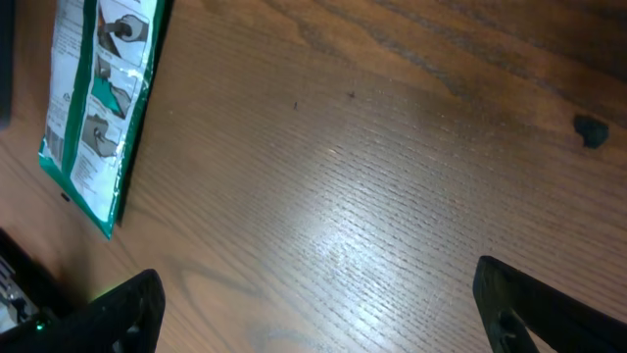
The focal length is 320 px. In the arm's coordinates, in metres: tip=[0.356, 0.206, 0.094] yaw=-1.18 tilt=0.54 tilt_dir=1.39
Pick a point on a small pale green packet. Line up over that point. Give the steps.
Small pale green packet: pixel (108, 29)
Going straight down, the gripper lands at: (391, 212)
Error right in the picture: about -0.226 m
Error up in the picture: about 0.127 m
Picture right, in the arm's axes = (cos(yaw), sin(yaw)) = (cos(-1.18), sin(-1.18)) = (0.381, -0.925)
Picture up, in the arm's axes = (-sin(yaw), cos(yaw)) = (0.925, 0.381)
Move = error right * picture right + error up * picture up = -0.226 * (0.381, -0.925) + 0.127 * (0.925, 0.381) = (0.031, 0.257) m
New position = tip + move = (0.356, 0.206) + (0.031, 0.257) = (0.387, 0.463) m
Length of the move = sqrt(0.031^2 + 0.257^2) = 0.259 m
Lined up before the move (within 0.02 m)? 0.259 >= 0.02, so no
